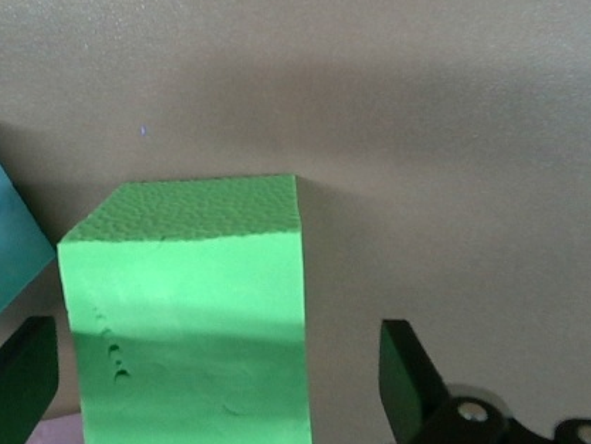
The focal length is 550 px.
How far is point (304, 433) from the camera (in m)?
0.14
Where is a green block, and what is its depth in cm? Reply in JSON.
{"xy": [183, 284], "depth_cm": 13.7}
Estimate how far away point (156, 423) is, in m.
0.14
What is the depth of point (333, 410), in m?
0.20
